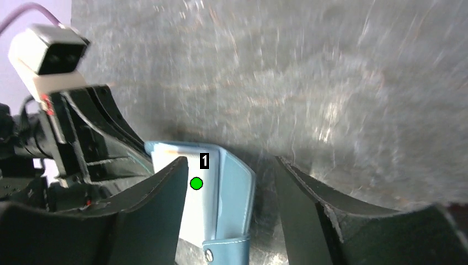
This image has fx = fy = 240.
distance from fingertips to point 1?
Around 3 in to point 1.
